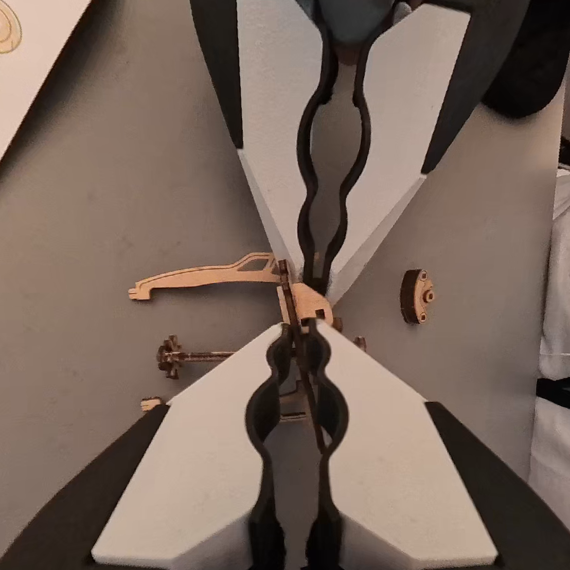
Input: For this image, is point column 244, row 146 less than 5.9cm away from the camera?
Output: no
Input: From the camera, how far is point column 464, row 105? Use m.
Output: 0.13m
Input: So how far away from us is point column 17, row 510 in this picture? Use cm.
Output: 15cm
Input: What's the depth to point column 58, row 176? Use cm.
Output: 16cm
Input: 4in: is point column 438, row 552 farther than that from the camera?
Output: no
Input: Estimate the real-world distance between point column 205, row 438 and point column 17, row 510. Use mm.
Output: 119mm
